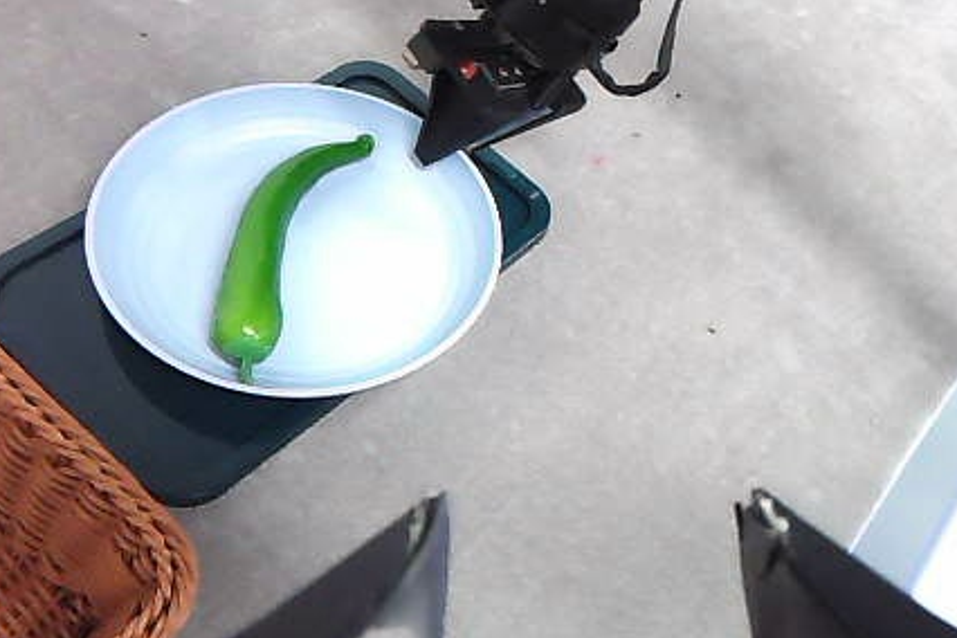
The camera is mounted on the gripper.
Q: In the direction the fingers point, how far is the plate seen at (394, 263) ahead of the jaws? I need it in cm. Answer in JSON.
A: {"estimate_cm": 41.0}
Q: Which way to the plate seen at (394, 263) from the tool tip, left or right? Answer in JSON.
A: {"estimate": "left"}
